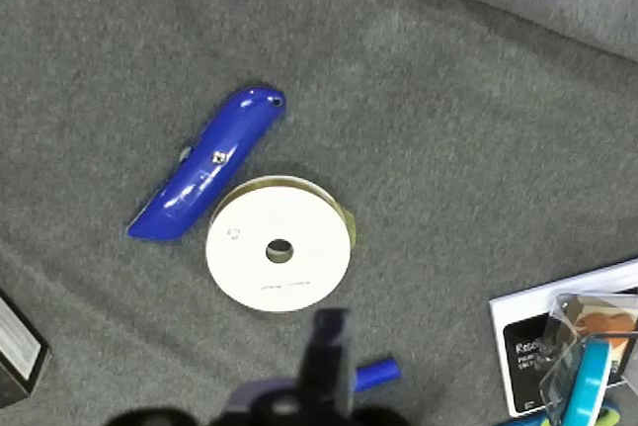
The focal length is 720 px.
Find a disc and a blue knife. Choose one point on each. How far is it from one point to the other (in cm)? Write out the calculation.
Disc: pixel (251, 263), depth: about 52.0 cm
Blue knife: pixel (207, 163), depth: about 48.5 cm
Offset across the image: about 7.0 cm
Depth offset = 52.0 - 48.5 = 3.5 cm
Distance = sqrt(offset across the image^2 + depth offset^2) = sqrt(7.0^2 + 3.5^2) = 7.8 cm
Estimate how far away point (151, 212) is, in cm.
49.6
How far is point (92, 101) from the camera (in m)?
0.464
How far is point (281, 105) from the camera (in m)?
0.482
